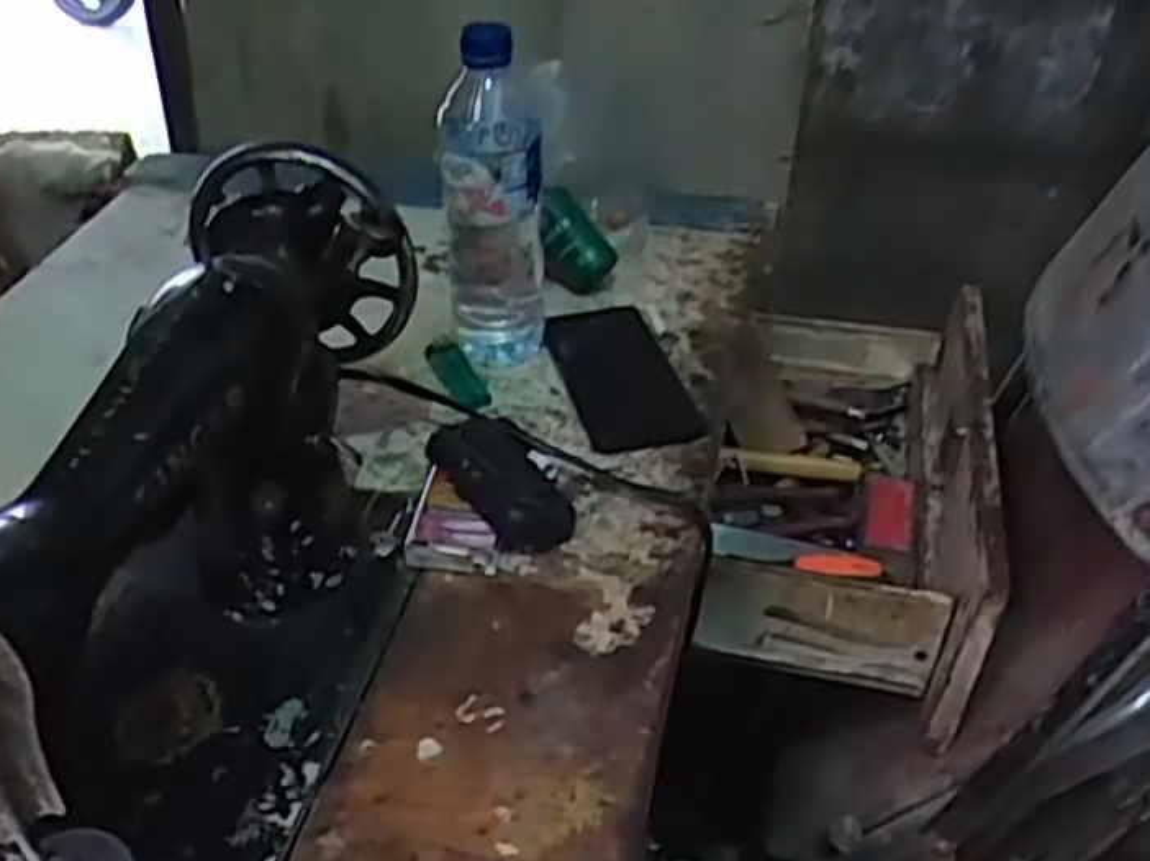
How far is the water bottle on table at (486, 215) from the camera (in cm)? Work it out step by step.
Edges: (486, 21), (494, 367)
True span across the line of sight ≈ 22.8 cm
Span in pixels = sqrt((494 - 486)^2 + (367 - 21)^2) = 346 px
Focal length ≈ 1130 px
Distance = focal length * true span / span in pixels = 1130 * 22.8 / 346 = 74.5 cm
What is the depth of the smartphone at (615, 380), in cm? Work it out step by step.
Edges: (592, 310), (654, 447)
True span across the line of sight ≈ 10.7 cm
Span in pixels = sqrt((654 - 592)^2 + (447 - 310)^2) = 150 px
Distance = focal length * true span / span in pixels = 1130 * 10.7 / 150 = 80.6 cm
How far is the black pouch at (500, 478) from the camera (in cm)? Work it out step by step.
Edges: (452, 423), (552, 549)
True span across the line of sight ≈ 9.6 cm
Span in pixels = sqrt((552 - 452)^2 + (549 - 423)^2) = 161 px
Distance = focal length * true span / span in pixels = 1130 * 9.6 / 161 = 67.4 cm
